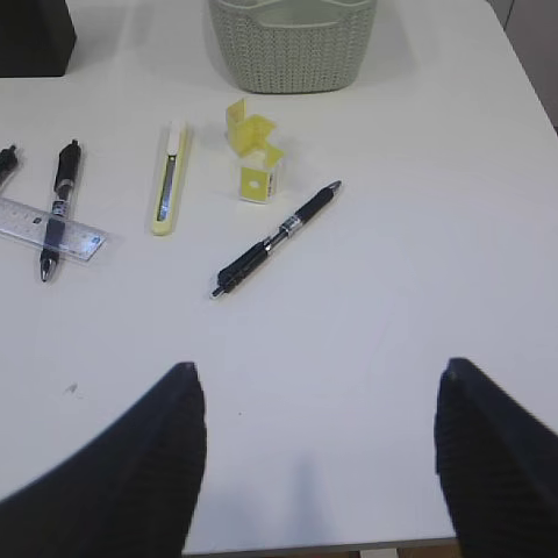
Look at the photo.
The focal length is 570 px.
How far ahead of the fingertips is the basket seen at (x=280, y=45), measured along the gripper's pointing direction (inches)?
16.9 inches.
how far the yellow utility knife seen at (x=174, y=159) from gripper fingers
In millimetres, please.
392 millimetres.
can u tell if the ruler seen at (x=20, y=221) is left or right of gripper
Left.
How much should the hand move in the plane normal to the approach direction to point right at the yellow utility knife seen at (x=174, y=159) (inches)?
Left: 4.4 inches, down: 2.0 inches.
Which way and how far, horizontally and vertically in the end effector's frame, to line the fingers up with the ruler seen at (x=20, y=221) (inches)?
Left: 8.4 inches, down: 3.1 inches.
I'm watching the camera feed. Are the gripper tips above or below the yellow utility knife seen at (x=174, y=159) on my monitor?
Below.
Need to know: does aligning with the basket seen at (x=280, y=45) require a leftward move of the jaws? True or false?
True.
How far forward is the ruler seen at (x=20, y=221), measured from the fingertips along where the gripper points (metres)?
0.302 metres.
